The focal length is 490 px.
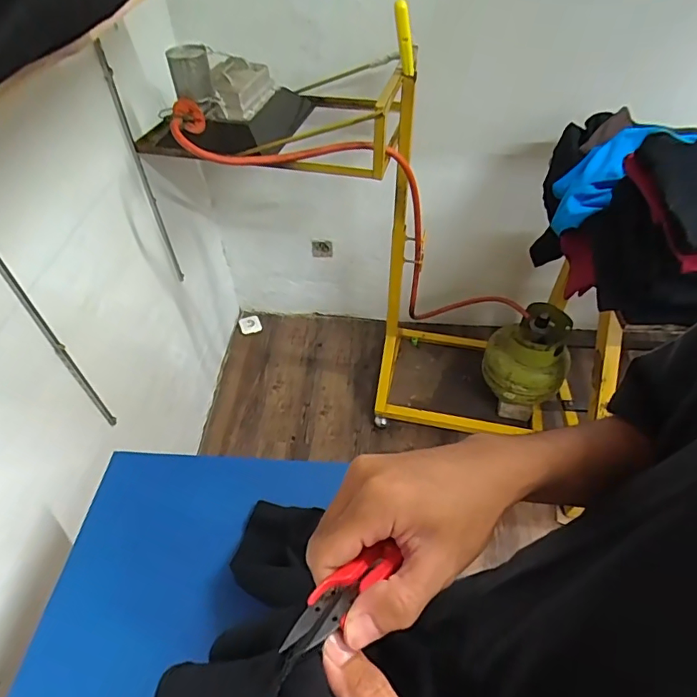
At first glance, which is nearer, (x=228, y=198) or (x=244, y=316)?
(x=228, y=198)

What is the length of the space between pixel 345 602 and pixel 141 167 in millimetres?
1230

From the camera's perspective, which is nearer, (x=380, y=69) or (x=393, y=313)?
(x=380, y=69)

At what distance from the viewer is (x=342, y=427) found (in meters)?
1.731

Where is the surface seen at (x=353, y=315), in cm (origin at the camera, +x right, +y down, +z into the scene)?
(2.0, -14.1, 212.0)

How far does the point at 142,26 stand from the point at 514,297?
1.470 meters

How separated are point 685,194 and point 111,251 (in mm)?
1151

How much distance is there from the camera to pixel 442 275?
6.003 feet

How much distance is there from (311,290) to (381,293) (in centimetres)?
29.0

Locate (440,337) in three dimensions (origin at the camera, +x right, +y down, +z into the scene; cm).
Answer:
(35.1, -4.2, 186.6)

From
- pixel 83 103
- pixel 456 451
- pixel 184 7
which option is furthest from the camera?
pixel 184 7

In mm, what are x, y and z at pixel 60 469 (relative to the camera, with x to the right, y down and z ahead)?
(-571, 240, 967)

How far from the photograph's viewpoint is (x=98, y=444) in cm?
107.9

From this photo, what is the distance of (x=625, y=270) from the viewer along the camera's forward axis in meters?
0.892

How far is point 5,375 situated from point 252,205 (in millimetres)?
1018

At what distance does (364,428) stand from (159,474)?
1046mm

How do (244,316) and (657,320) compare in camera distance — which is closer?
(657,320)

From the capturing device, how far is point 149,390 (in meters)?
1.347

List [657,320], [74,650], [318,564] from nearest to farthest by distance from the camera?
[318,564] → [74,650] → [657,320]

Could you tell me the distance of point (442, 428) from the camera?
5.407 feet

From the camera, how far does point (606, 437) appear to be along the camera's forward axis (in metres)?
0.359

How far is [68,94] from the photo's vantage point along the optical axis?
949 millimetres

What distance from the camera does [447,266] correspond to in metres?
1.795
